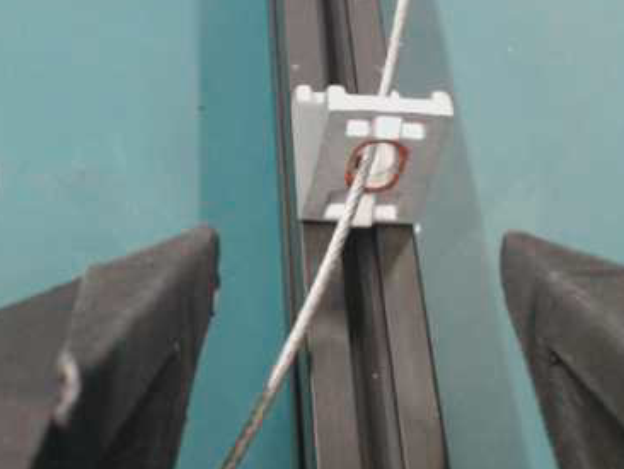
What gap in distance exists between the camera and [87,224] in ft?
0.713

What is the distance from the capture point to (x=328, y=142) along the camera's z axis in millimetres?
165

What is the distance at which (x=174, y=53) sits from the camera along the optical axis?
249 millimetres

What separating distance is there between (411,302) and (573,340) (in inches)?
2.12

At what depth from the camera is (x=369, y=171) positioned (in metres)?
0.170

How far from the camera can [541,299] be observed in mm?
134

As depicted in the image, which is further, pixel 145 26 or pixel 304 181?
pixel 145 26

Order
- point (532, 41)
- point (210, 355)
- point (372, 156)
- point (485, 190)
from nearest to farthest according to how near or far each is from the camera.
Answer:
1. point (372, 156)
2. point (210, 355)
3. point (485, 190)
4. point (532, 41)

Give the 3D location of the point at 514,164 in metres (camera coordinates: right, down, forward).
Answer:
(0.045, -0.016, 0.246)

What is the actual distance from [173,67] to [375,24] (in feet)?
0.181

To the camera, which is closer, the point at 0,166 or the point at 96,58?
the point at 0,166

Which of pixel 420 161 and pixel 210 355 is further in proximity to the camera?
pixel 210 355

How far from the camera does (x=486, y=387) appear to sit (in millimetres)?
210

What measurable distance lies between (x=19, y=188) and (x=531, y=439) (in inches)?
4.32

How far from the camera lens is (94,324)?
103 millimetres

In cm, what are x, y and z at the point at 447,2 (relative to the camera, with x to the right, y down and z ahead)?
(3.4, -5.8, 27.6)

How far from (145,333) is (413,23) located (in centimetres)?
17.6

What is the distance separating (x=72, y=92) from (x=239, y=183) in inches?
1.64

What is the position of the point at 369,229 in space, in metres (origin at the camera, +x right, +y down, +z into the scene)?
(0.009, -0.001, 0.182)

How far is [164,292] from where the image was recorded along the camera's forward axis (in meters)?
0.118

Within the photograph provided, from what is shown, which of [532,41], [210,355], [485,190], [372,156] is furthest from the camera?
[532,41]

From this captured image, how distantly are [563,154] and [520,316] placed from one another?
0.112 metres

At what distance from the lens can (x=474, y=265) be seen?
22.7cm
